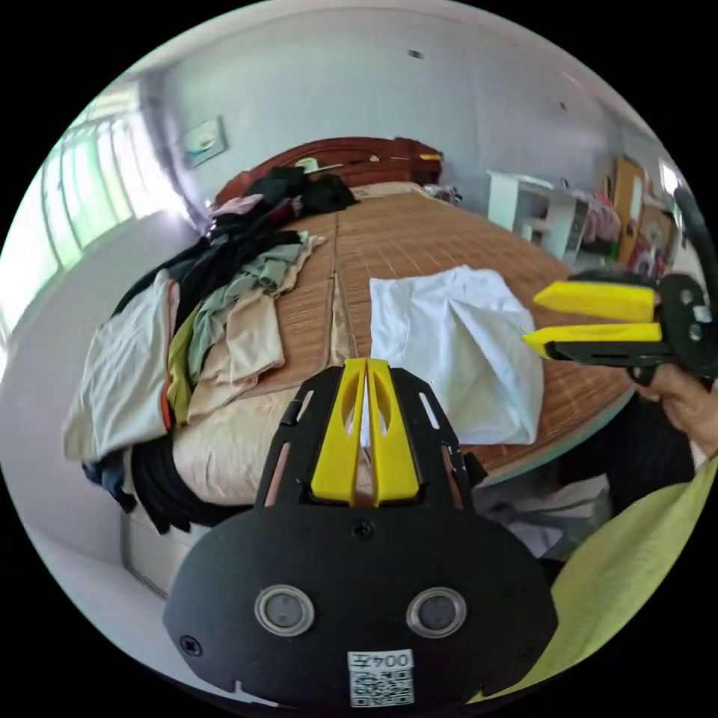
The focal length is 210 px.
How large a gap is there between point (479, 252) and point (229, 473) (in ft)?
2.925

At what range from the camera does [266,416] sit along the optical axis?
29.5 cm

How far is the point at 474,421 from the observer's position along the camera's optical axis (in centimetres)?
22.5

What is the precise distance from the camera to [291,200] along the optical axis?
4.274ft

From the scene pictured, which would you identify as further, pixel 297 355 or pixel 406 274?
pixel 406 274

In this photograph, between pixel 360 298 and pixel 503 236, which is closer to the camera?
pixel 360 298

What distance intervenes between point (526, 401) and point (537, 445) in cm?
6.3

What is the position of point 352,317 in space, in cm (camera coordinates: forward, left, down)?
(46.1, 2.0, -11.0)

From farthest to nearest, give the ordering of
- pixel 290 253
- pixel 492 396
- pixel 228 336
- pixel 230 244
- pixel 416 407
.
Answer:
pixel 290 253 → pixel 230 244 → pixel 228 336 → pixel 492 396 → pixel 416 407

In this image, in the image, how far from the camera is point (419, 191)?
4.977 ft

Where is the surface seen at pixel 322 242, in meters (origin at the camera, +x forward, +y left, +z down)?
(0.832, 0.171, -0.547)

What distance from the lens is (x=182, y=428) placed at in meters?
0.315

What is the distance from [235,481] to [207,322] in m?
0.367

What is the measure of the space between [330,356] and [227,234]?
4.220 ft

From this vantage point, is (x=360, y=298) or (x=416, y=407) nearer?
(x=416, y=407)

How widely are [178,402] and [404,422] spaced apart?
0.468 metres

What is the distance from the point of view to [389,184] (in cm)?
159.1

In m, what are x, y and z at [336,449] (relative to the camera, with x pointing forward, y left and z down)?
(0.073, 0.009, 0.030)

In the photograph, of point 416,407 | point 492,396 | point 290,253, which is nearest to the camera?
point 416,407

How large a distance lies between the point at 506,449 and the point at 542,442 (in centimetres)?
6.0

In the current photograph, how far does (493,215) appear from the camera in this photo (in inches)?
63.27

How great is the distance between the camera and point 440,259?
589mm

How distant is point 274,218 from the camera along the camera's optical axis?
4.056 feet
